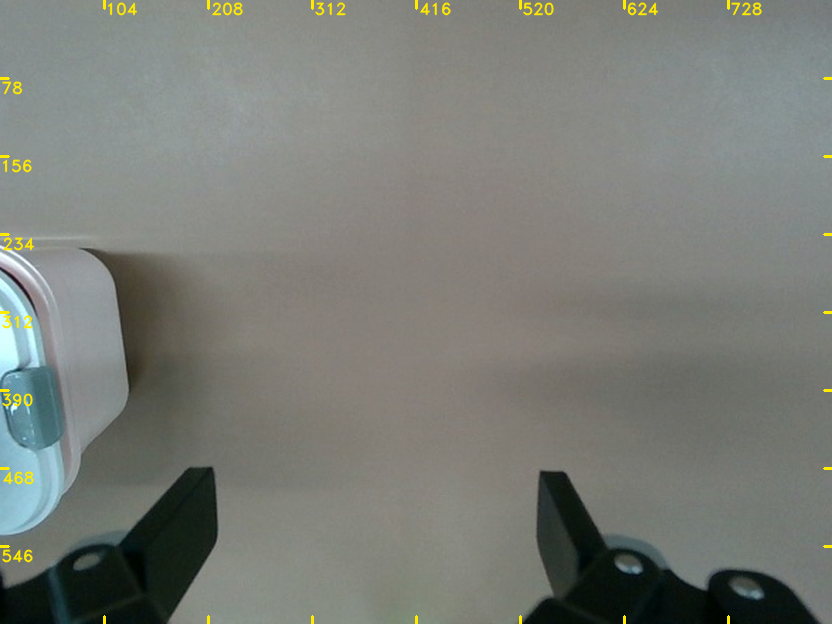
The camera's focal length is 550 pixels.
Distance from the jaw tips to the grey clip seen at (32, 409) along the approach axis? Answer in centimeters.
26.9 cm
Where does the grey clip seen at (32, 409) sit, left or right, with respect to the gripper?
left
